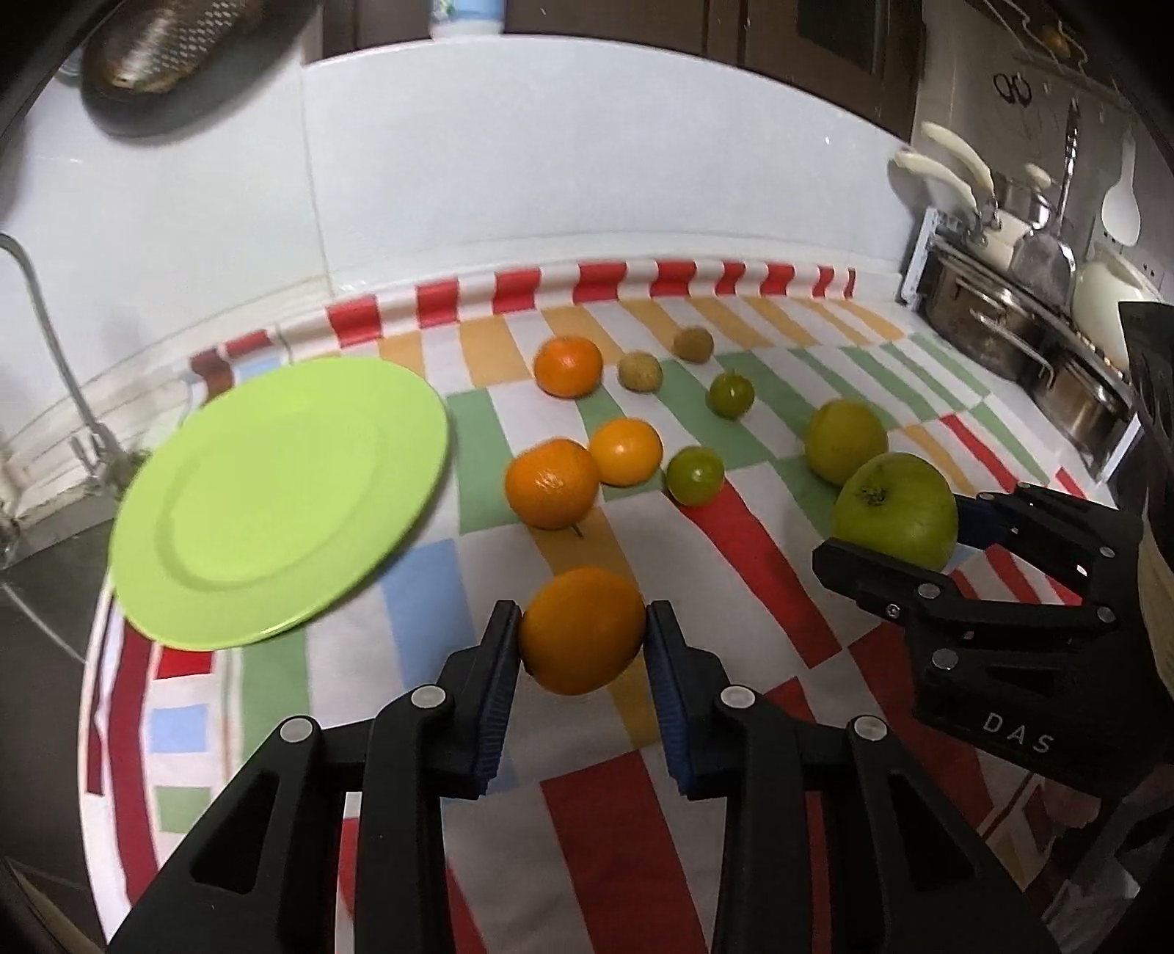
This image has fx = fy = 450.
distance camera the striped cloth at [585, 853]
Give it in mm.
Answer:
Roughly 111 millimetres from the viewpoint.
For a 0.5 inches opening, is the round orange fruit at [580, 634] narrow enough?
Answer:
No.
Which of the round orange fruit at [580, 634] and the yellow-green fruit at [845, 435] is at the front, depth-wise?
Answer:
The round orange fruit sits closer.
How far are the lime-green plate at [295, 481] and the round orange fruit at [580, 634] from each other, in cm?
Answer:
Best guess: 19.2 centimetres.
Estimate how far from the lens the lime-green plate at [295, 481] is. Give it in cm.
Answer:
Close to 20.8 centimetres.
